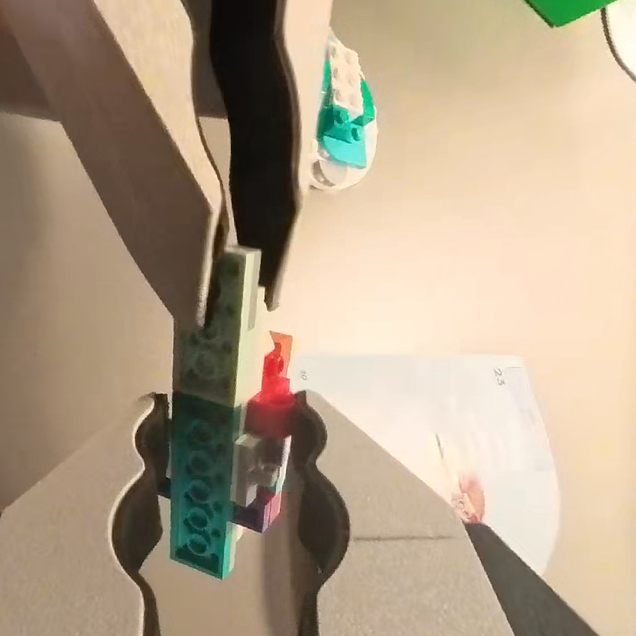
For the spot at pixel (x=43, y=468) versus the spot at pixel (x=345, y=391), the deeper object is the spot at pixel (x=345, y=391).
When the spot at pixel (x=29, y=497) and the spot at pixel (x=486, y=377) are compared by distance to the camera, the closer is the spot at pixel (x=29, y=497).
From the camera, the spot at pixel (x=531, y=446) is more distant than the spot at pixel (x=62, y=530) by 24.3 centimeters.
